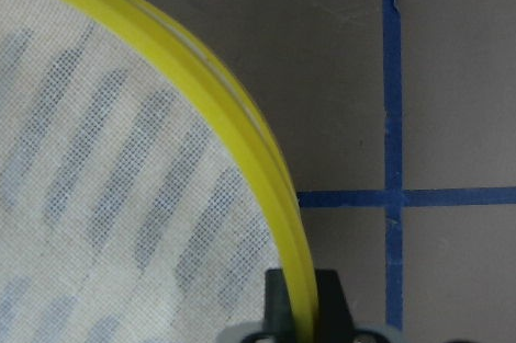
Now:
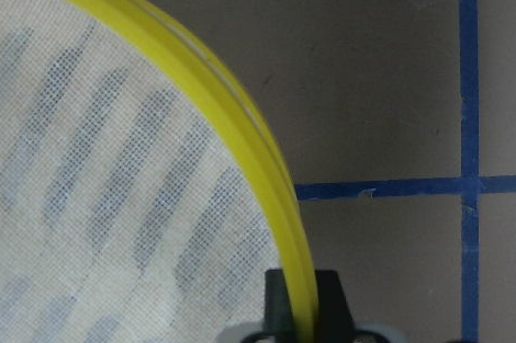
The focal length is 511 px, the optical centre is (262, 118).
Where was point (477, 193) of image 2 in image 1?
[400, 206]
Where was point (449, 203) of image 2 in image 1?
[373, 215]
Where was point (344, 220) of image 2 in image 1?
hidden
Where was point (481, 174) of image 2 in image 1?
[404, 188]
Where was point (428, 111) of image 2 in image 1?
[352, 123]
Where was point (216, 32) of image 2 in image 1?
hidden
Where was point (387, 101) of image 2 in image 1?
[311, 113]
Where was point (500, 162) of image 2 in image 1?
[423, 176]
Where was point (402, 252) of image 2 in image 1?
[326, 264]
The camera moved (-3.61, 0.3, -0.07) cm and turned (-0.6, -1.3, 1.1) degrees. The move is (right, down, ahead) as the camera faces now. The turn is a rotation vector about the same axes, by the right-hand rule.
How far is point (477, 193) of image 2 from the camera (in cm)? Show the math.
In image 1: (400, 206)
Lens distortion: small
Without the rotation = (400, 206) rotated by (0.6, 1.3, -1.1) degrees = (414, 198)
Parallax in x = 414 - 477 = -63 px
Pixels from centre = 414 - 262 = 152 px
Depth = (focal length × move right - pixels from centre × move ahead) / parallax = (511 × (-3.61) - 152 × (-0.07)) / (-63) = (-1844.71 - (-10.64)) / (-63) = -1834.07 / (-63) = 29.1 cm
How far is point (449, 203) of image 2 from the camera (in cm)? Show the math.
In image 1: (373, 215)
Lens distortion: small
Without the rotation = (373, 215) rotated by (0.6, 1.3, -1.1) degrees = (387, 208)
Parallax in x = 387 - 449 = -62 px
Pixels from centre = 387 - 262 = 125 px
Depth = (focal length × move right - pixels from centre × move ahead) / parallax = (511 × (-3.61) - 125 × (-0.07)) / (-62) = (-1844.71 - (-8.75)) / (-62) = -1835.96 / (-62) = 29.6 cm
